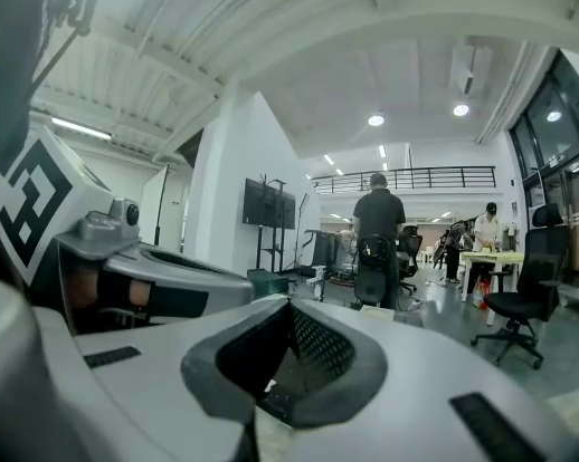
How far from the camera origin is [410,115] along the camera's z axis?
13.934 ft

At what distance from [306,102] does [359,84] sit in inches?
68.16

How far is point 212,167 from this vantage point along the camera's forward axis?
1266mm

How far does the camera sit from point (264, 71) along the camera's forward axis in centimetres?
114.0

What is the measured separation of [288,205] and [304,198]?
0.514 m

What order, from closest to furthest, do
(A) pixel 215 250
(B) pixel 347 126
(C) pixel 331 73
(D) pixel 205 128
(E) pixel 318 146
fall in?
1. (A) pixel 215 250
2. (D) pixel 205 128
3. (C) pixel 331 73
4. (B) pixel 347 126
5. (E) pixel 318 146

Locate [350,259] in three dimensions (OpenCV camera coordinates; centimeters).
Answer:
(112.5, 54.0, 302.9)

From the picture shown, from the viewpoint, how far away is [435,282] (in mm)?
2790

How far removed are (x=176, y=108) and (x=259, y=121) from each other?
1333 millimetres

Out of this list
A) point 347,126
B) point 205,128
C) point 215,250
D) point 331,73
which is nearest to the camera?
point 215,250

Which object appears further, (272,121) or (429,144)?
(429,144)

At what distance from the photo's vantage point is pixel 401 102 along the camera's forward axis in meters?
3.775

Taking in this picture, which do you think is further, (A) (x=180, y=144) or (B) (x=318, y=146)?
(B) (x=318, y=146)

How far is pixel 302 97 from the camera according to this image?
434.0cm

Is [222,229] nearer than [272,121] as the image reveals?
Yes

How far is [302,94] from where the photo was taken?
420.1 centimetres

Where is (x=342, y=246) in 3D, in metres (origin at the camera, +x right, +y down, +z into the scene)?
(0.983, 0.289, 3.062)

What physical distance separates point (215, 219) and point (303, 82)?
16.177 ft

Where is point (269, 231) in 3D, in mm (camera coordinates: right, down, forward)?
(-320, 11, 2747)

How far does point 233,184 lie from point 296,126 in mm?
5658

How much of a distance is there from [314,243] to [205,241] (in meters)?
2.661

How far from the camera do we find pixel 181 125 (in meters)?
1.989

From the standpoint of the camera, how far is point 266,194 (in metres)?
2.455
